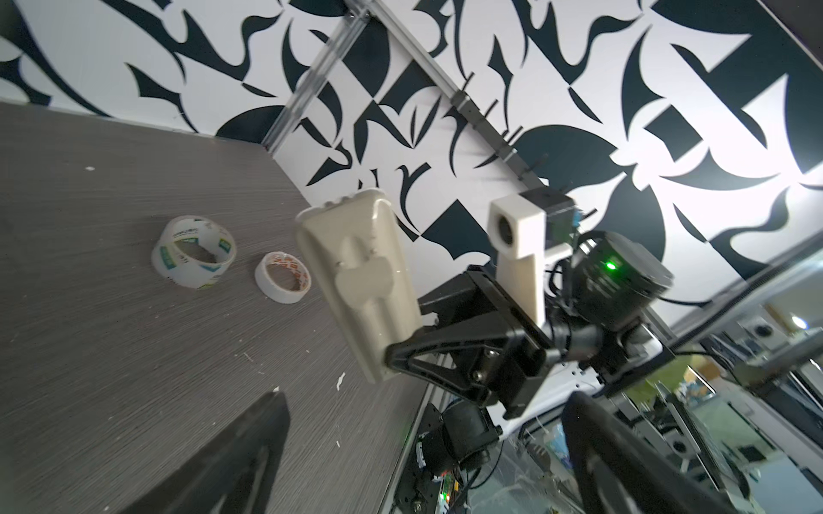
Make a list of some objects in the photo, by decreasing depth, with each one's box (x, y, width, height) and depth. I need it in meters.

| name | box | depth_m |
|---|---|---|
| white masking tape roll | [255, 252, 56, 52] | 0.474 |
| white masking tape roll | [151, 216, 86, 73] | 0.429 |

